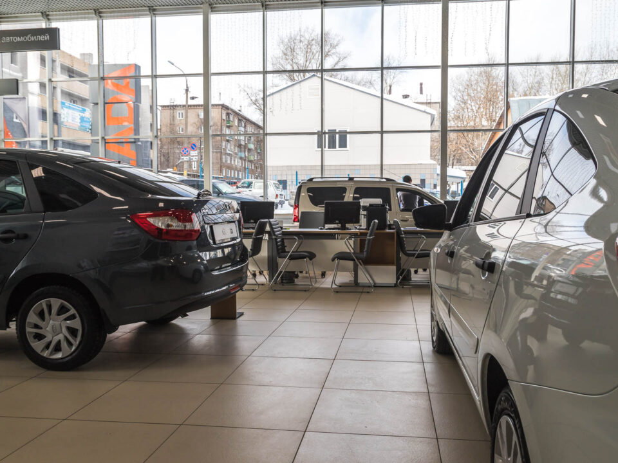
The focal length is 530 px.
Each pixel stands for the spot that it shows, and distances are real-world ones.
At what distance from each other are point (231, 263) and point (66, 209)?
1.10 meters

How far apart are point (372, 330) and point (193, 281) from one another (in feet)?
5.99

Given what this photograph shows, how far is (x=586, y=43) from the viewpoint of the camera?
1148cm

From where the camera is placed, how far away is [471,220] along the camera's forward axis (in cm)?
226

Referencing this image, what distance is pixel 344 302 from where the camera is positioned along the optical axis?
602 centimetres

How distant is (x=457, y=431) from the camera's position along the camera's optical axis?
242 cm

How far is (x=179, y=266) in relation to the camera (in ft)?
10.7

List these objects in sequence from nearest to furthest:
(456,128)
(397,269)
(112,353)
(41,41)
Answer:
(112,353), (397,269), (41,41), (456,128)

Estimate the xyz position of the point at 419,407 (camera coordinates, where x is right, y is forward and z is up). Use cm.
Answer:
(57, 272, -90)

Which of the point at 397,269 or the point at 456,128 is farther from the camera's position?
the point at 456,128

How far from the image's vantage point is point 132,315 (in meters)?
3.24

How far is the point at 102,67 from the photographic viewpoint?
1354cm

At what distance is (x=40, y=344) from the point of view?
11.1 ft

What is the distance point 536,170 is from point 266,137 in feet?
37.9

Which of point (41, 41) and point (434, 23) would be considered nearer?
point (41, 41)

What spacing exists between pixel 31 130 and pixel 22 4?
3026 mm

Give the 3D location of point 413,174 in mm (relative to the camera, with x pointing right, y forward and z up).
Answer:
(2422, 12302, 1318)

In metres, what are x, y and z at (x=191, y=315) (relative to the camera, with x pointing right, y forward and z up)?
(-1.14, 5.22, -0.81)

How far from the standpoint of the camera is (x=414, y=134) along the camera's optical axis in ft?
40.1

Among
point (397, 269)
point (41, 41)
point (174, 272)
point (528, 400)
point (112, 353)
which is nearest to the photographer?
point (528, 400)

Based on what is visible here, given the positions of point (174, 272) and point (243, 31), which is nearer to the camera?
point (174, 272)

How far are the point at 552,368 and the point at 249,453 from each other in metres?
1.57

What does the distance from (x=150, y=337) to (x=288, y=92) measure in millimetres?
9364
